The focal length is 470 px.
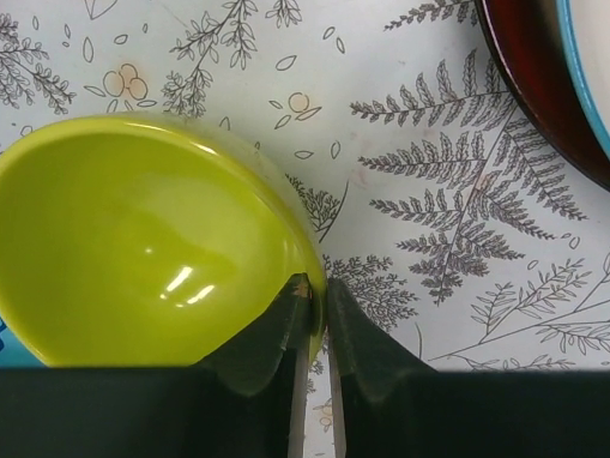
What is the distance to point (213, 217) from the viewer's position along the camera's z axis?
0.173 meters

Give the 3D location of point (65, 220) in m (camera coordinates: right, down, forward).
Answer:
(-0.079, -0.003, 0.157)

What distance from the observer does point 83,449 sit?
0.031m

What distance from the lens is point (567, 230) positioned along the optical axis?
0.168 meters

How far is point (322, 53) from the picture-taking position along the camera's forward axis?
0.518ft

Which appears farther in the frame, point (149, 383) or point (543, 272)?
point (543, 272)

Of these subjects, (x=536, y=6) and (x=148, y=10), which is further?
(x=148, y=10)

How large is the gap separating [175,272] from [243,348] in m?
0.099

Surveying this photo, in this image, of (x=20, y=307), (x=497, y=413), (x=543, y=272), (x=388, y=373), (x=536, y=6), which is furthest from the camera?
(x=543, y=272)

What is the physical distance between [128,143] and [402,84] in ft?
0.297

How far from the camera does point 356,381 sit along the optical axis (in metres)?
0.068

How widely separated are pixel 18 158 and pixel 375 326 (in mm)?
103

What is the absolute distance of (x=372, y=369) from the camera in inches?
3.01

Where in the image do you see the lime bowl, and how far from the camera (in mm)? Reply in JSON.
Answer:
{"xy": [128, 237], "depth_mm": 172}

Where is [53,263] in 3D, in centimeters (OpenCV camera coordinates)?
(-8.4, 1.1, 15.9)

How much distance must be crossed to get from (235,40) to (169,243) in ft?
0.252

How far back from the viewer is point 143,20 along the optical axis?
166mm

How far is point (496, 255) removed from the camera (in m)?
0.179
